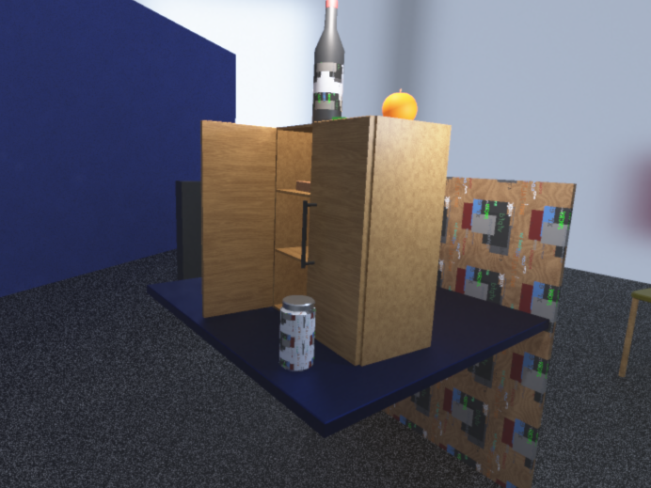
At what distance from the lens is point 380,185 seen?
0.84 m

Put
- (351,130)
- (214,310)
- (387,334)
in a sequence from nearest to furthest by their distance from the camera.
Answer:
(351,130) → (387,334) → (214,310)

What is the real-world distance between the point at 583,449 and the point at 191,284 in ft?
5.26

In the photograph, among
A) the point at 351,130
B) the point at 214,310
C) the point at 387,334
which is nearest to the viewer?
the point at 351,130

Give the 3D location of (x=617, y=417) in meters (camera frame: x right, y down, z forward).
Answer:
(1.284, 0.761, 1.854)

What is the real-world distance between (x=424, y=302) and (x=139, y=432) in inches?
50.09

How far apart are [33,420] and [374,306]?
1.56 metres

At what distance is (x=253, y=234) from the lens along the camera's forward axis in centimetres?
116.1

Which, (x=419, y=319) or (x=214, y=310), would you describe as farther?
(x=214, y=310)

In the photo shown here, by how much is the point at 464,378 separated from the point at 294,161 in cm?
96.6

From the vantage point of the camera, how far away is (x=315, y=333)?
3.339 ft

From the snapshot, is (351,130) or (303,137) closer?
(351,130)

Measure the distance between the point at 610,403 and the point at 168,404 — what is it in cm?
200.1

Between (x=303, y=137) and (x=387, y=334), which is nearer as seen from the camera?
(x=387, y=334)

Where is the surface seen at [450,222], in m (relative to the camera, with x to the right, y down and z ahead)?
(0.440, -0.077, 1.475)

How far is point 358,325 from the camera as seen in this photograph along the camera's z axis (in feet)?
2.88

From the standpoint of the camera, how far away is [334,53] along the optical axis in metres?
1.01

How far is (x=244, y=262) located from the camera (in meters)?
1.16

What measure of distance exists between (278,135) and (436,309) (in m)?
0.70

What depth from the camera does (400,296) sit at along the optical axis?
924 millimetres

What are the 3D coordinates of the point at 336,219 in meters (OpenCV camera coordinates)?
(0.024, -0.054, 0.913)

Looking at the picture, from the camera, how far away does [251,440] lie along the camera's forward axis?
1579 mm

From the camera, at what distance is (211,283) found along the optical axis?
111.5cm
